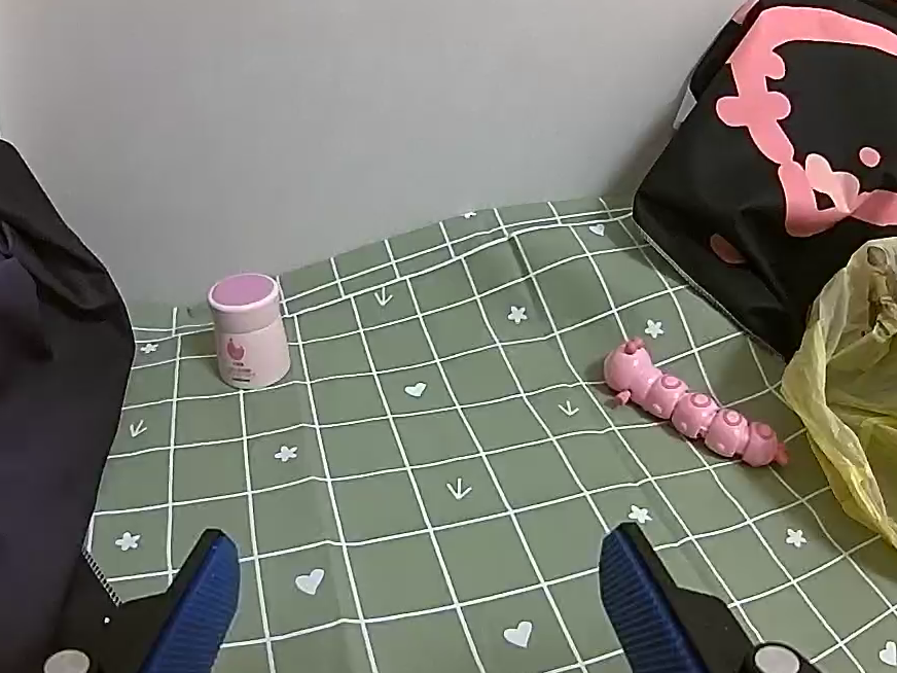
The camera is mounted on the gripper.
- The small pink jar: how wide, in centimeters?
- 4.8 centimeters
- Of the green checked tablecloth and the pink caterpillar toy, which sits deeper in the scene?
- the pink caterpillar toy
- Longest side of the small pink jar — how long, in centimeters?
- 8.2 centimeters
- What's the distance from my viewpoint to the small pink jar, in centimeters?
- 41.2 centimeters
